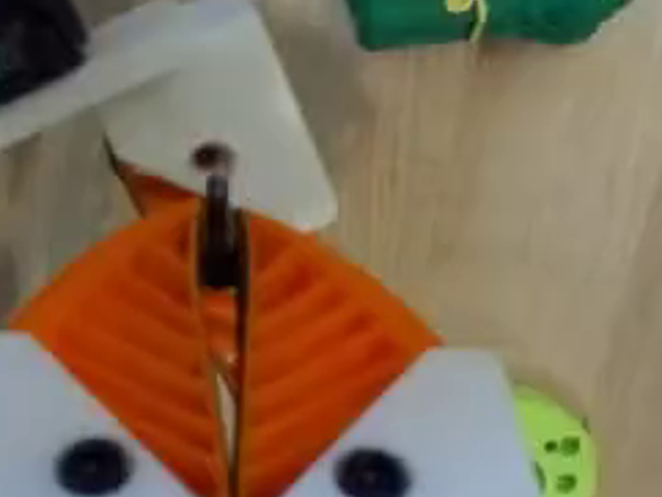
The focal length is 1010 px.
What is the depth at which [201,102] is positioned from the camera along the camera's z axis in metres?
0.210

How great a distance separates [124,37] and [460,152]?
9.37 inches

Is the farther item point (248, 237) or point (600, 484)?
point (600, 484)

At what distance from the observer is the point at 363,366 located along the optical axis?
0.549ft

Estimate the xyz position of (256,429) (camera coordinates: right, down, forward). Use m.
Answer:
(-0.012, 0.028, 0.157)

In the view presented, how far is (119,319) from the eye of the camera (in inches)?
6.54

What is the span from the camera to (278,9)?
1.251ft

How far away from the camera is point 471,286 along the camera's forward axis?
1.457 feet

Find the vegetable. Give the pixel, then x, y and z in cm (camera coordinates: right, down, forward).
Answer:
(482, 4), at (5.5, -9.0, 37.4)

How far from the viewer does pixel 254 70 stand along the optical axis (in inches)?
8.30

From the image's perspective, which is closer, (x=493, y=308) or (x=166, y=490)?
(x=166, y=490)

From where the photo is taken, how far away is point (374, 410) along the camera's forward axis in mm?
155

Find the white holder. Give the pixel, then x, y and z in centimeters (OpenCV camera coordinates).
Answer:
(221, 94), at (-2.3, -3.3, 21.1)

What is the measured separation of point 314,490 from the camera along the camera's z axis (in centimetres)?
13.9

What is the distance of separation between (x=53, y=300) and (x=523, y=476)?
7.9 cm

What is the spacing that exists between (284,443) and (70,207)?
262 millimetres

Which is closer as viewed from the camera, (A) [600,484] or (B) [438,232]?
(B) [438,232]

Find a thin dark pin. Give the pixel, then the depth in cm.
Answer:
(218, 245), 18.2 cm

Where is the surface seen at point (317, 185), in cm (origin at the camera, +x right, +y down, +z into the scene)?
(-0.3, -1.4, 22.8)

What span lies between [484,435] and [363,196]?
271mm
